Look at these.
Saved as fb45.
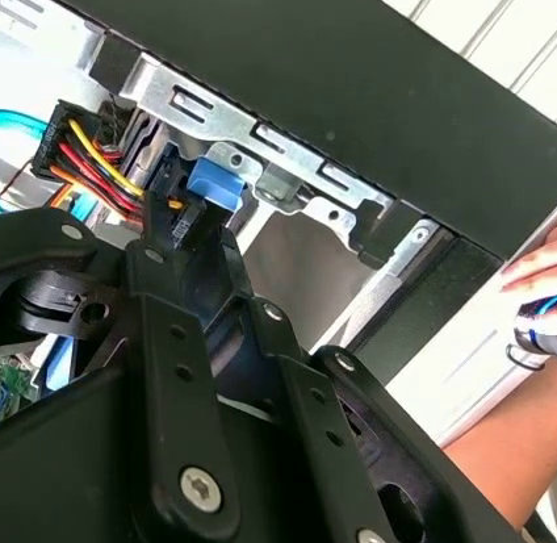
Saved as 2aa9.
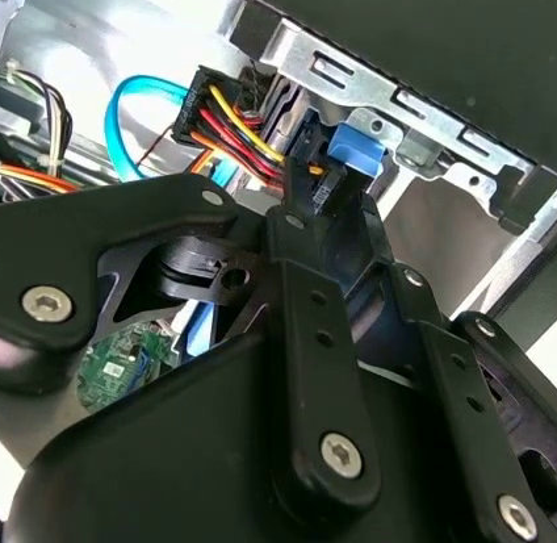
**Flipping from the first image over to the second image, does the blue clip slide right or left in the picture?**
Right.

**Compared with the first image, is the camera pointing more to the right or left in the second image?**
Left.

